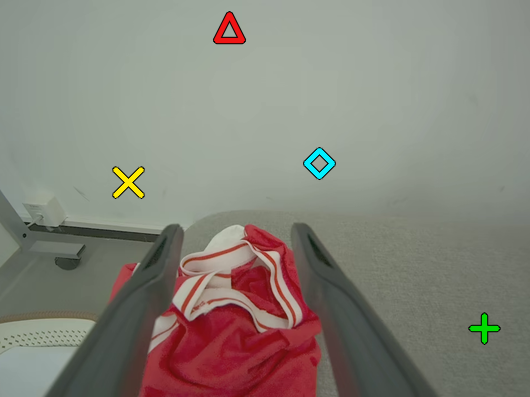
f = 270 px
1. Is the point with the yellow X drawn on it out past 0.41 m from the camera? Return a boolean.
True
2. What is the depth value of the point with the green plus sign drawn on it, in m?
Roughly 0.234 m.
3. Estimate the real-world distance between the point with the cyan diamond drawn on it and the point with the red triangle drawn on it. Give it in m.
Roughly 0.311 m.
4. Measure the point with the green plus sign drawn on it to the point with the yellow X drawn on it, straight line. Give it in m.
Roughly 0.668 m.
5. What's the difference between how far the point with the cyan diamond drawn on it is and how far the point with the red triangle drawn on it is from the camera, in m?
Roughly 0.137 m.
